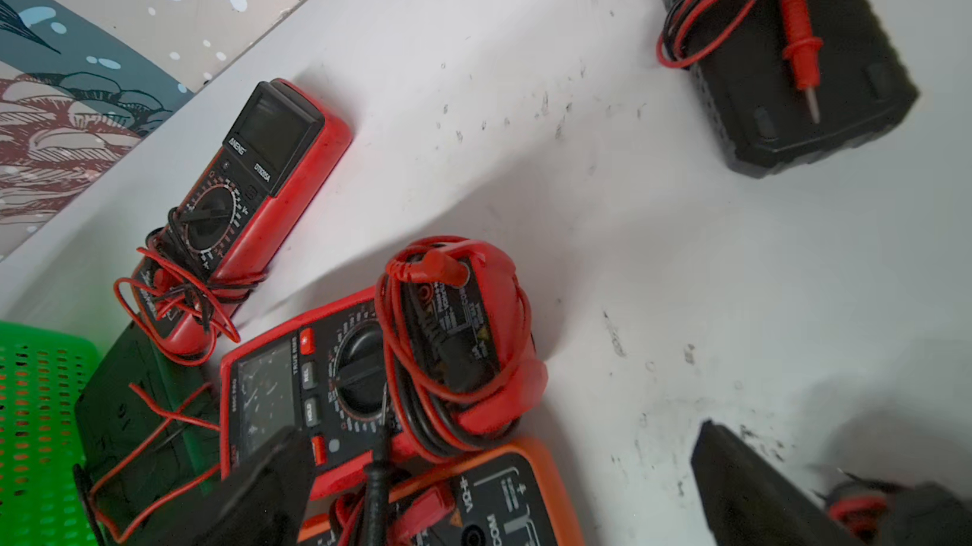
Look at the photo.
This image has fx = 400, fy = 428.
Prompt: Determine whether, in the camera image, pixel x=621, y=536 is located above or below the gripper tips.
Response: below

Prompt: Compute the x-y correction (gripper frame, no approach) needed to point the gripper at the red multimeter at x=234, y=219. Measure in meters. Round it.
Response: left: 0.19 meters and down: 0.04 meters

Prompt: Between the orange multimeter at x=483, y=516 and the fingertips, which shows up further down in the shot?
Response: the orange multimeter at x=483, y=516

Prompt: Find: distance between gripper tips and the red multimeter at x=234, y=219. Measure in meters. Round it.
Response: 0.26 meters

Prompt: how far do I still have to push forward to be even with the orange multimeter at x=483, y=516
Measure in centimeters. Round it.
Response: 3 centimeters

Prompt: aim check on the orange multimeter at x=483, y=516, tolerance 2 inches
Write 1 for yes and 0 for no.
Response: 0

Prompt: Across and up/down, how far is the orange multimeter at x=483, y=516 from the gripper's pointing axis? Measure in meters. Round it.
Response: left: 0.01 meters and down: 0.09 meters

